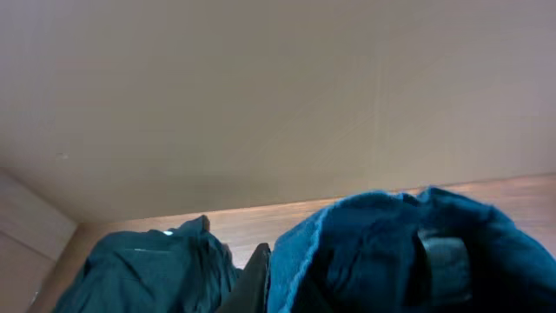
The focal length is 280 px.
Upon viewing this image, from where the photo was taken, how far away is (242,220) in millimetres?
691

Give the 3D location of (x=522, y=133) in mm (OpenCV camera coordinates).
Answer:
(448, -43, 512)

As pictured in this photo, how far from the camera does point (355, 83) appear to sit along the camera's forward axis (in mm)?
455

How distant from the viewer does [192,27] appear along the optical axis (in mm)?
401

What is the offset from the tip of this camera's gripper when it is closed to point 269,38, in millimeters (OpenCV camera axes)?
(-12, -205, 313)

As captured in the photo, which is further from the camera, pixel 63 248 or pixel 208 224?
pixel 63 248

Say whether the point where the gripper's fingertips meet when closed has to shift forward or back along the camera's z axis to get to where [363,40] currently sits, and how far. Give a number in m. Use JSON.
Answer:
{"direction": "forward", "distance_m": 0.308}

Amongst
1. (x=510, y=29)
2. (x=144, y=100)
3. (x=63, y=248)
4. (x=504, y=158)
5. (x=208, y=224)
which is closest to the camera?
(x=510, y=29)

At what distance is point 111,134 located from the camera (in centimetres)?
55.6

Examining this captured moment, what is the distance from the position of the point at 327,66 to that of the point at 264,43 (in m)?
0.103

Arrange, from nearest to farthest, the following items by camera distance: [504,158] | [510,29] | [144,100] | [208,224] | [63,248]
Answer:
1. [510,29]
2. [144,100]
3. [504,158]
4. [208,224]
5. [63,248]

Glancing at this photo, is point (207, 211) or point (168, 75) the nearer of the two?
point (168, 75)

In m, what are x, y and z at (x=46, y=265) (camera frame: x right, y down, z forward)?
(-0.597, 0.279, 0.716)

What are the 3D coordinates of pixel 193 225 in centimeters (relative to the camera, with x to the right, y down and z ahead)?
(-21.1, 17.0, 69.5)

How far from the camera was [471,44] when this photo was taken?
1.314ft

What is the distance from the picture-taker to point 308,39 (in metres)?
0.407

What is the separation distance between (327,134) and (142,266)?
431 mm

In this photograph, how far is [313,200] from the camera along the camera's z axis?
0.681m

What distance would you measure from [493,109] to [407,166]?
0.588ft

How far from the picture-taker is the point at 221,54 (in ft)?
1.403

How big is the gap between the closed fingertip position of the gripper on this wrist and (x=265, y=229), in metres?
0.581

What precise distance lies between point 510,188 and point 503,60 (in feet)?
1.020

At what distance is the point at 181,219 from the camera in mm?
742

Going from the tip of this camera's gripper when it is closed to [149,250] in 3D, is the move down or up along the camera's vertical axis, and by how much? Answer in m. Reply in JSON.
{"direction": "down", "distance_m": 0.149}

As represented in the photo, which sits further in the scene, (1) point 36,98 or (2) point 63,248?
(2) point 63,248

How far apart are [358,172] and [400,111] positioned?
167mm

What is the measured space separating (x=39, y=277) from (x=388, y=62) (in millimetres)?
925
